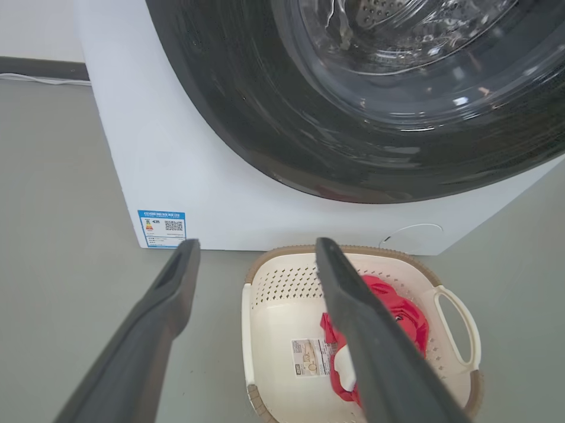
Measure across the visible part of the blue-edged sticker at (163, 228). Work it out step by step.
Physical span ~ 7.1 cm
Edge pixels: (142, 228), (185, 230)
Span in pixels = sqrt((185 - 142)**2 + (230 - 228)**2) = 43 px
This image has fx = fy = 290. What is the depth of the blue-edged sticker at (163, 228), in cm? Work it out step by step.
Depth = focal length * physical span / span in pixels = 290 * 7.1 / 43 = 47.9 cm
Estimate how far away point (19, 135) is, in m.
0.634
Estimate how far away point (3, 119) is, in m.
0.655
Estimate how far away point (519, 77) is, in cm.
27.5
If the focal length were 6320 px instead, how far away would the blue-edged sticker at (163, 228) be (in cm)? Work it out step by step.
Depth = focal length * physical span / span in pixels = 6320 * 7.1 / 43 = 1043.5 cm
